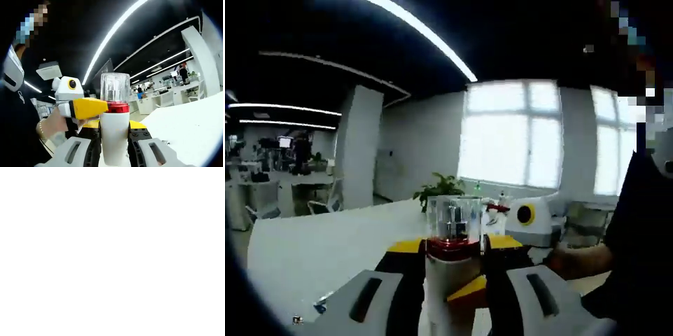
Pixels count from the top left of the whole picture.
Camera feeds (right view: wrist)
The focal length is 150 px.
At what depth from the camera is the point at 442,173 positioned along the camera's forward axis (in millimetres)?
2779

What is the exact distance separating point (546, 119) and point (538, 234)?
2.440 meters

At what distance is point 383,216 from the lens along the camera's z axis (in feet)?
3.277

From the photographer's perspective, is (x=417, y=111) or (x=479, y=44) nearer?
(x=479, y=44)

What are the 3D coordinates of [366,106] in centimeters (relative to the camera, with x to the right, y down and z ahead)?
(-176.4, -126.9, 250.8)

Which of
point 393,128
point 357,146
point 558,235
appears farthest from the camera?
point 393,128

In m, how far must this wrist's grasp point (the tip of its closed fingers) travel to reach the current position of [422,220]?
1.004

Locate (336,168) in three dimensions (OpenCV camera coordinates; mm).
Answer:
(-2462, 34, 2435)

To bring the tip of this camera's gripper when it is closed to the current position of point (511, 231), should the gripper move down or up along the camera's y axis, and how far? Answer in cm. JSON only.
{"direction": "down", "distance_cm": 3.9}

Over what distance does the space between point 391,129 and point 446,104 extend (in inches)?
65.45

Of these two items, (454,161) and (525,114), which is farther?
(454,161)

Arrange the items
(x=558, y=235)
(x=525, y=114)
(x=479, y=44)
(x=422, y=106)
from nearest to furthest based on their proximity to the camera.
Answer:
(x=558, y=235) < (x=479, y=44) < (x=525, y=114) < (x=422, y=106)

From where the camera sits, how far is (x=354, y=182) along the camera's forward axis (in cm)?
249.7

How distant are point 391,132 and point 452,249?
389.2 cm

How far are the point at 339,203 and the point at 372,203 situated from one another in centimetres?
125.3

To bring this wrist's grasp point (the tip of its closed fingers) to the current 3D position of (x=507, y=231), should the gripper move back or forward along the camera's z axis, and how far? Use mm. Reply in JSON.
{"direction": "forward", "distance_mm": 61}

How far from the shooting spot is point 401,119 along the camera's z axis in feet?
11.151

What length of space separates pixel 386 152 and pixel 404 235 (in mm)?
3201

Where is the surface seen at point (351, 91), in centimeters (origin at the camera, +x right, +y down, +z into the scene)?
(-216.7, -163.6, 232.8)

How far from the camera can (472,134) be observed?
258.3 cm

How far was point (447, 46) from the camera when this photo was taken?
1.370 metres

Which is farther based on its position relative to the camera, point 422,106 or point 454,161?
point 422,106

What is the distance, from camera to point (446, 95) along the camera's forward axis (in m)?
2.823

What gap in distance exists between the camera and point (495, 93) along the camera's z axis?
7.718 ft

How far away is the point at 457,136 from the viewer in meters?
2.681

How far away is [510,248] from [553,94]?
274.7cm

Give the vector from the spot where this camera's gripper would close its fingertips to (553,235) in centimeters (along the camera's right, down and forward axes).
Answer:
(12.8, 3.3, 1.2)
